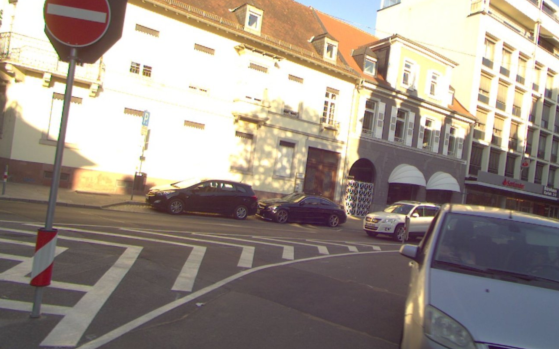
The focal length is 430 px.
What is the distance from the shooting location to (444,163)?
31.4 meters

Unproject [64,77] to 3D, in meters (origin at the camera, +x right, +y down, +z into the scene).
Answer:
(-8.34, -3.64, 17.72)

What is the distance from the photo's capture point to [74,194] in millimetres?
17469

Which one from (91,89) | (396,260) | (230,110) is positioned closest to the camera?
(396,260)

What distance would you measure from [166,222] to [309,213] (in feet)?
25.1

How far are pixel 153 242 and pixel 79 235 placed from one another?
140 cm

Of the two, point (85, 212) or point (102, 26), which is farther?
point (85, 212)

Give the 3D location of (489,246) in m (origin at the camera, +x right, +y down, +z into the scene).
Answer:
(2.74, 0.90, 5.33)

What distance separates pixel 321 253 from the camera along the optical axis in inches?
428

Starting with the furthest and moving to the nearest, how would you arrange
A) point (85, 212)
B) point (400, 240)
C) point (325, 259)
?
point (400, 240), point (85, 212), point (325, 259)

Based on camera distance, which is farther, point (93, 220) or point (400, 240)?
point (400, 240)

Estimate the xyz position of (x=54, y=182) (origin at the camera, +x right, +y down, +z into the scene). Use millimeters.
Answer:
(-9043, 351, 18367)

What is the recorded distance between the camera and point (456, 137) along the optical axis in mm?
32226

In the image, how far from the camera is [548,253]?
4.00 meters

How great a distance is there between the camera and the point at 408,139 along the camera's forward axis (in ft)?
95.5

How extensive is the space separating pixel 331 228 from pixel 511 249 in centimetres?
1478

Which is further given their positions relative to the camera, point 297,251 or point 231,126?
point 231,126

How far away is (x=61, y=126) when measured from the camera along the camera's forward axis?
60.9ft

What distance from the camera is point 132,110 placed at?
64.7 ft

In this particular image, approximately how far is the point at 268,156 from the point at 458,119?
1684cm

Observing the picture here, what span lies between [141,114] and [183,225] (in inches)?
334

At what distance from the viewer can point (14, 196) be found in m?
14.8

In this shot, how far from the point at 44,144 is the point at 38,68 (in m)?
2.86
